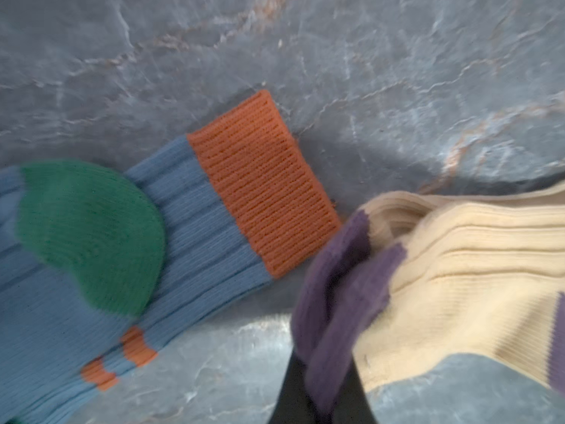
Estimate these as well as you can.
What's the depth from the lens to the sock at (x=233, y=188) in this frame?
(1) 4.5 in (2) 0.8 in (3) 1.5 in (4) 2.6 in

(1) 4.5 in

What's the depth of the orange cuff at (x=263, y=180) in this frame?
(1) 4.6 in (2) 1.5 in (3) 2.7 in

(1) 4.6 in

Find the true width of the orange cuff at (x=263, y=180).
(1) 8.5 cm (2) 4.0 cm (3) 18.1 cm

(2) 4.0 cm

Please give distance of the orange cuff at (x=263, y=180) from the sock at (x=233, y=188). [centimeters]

1.4 cm.

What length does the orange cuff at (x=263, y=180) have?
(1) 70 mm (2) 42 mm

(1) 70 mm

